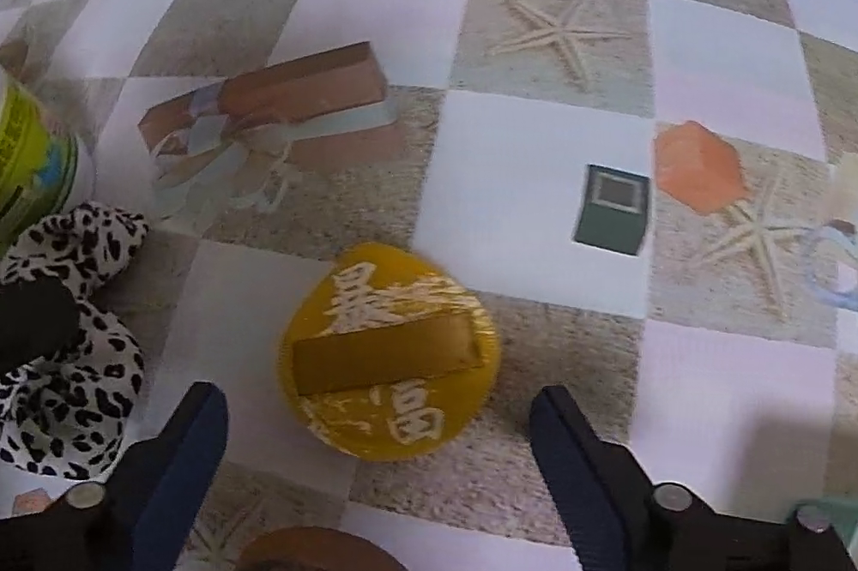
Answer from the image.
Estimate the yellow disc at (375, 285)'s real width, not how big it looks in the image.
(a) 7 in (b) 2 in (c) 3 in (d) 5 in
b
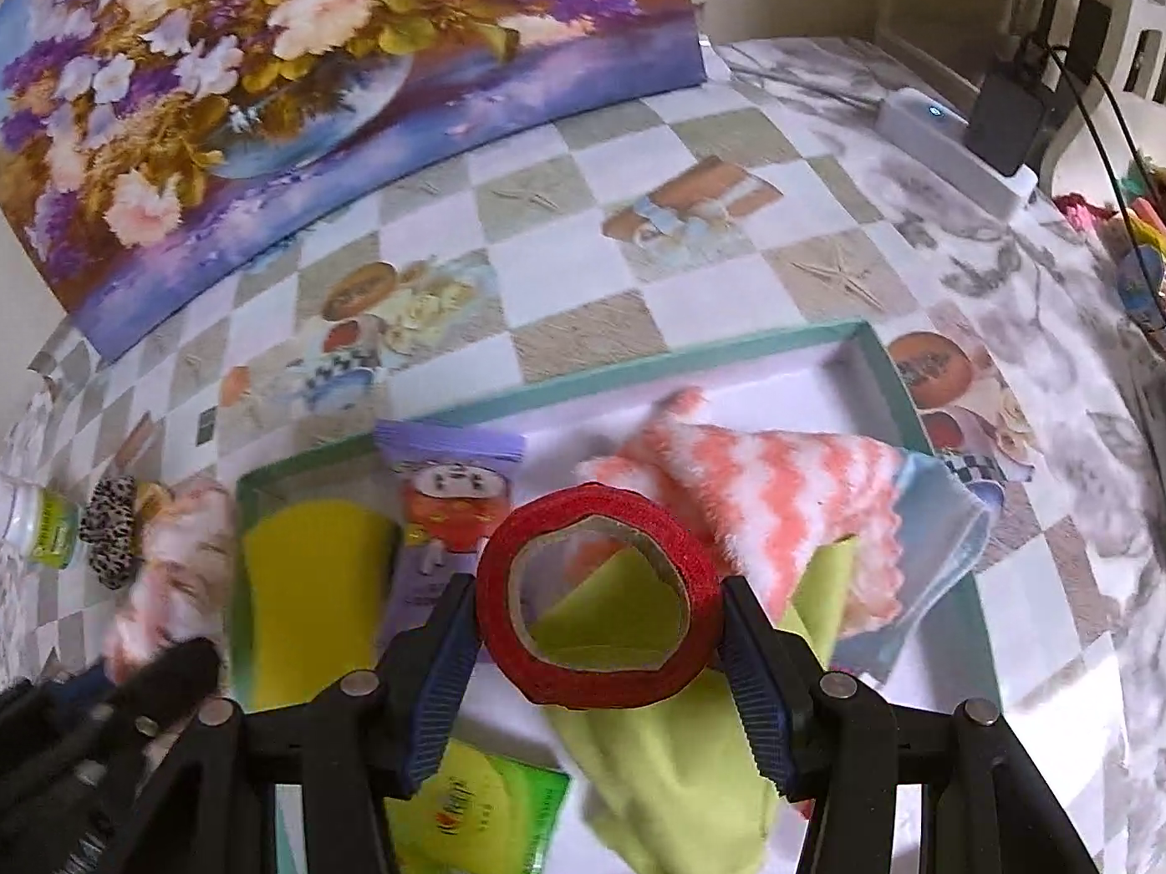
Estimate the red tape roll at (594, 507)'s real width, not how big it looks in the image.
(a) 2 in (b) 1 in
a
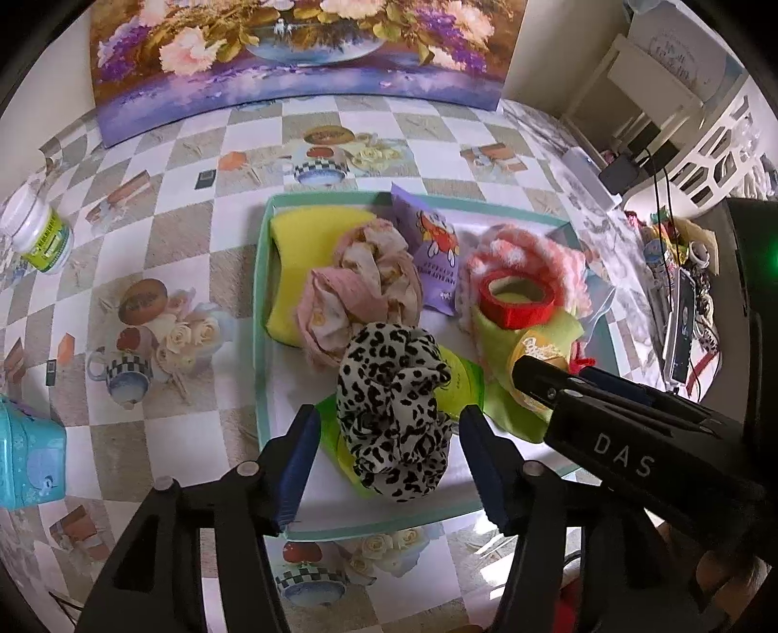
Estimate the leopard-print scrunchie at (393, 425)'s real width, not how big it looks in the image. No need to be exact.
2 in
